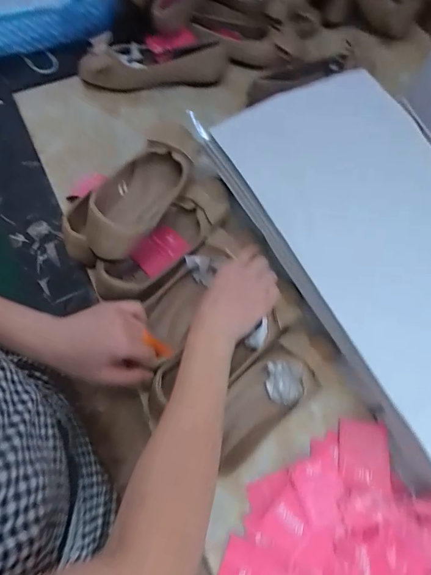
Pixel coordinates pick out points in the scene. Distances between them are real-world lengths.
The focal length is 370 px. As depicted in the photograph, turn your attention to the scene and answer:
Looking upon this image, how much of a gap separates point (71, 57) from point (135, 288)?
1.554 ft

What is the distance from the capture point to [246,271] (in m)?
0.456

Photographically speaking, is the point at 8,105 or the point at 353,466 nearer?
the point at 353,466

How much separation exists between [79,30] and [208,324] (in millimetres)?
575

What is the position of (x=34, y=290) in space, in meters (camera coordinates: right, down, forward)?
(-0.254, 0.005, 0.516)

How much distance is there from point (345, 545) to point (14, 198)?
0.645m

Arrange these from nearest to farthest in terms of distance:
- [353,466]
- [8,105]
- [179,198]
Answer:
1. [353,466]
2. [179,198]
3. [8,105]

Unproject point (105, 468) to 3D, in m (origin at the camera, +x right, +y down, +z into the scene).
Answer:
(-0.142, 0.234, 0.475)

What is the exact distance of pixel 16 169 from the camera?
0.585 m

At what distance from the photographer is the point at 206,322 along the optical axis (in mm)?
428

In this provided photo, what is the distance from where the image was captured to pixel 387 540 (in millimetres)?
417

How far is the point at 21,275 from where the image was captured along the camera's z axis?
0.524m

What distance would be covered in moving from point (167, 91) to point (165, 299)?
1.250ft

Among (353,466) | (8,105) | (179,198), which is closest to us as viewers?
(353,466)

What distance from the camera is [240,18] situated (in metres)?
0.644

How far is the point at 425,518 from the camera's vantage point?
1.400ft

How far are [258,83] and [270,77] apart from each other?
0.020m

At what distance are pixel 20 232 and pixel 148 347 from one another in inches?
11.41

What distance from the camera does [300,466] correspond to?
43.9cm

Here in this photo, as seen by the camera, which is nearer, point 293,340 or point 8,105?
point 293,340

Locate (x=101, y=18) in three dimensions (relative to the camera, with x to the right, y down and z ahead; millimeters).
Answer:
(-195, -457, 624)

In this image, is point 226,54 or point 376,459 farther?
point 226,54

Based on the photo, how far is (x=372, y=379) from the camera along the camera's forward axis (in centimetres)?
42.4
